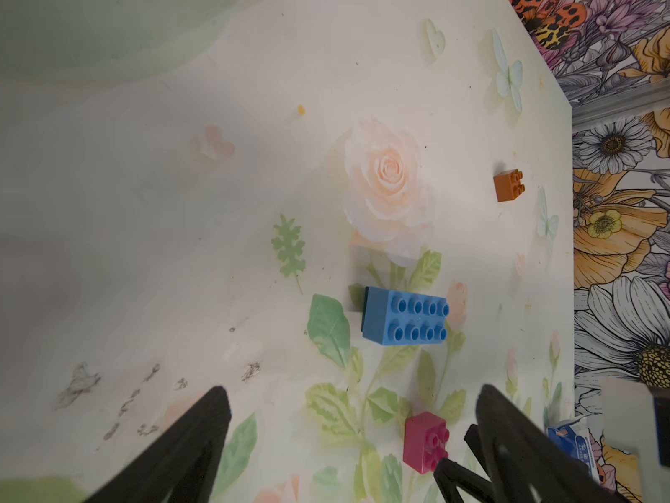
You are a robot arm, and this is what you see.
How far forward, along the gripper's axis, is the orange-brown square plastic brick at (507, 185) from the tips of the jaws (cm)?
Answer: About 29.0 centimetres
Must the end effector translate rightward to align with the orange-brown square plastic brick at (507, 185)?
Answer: Yes
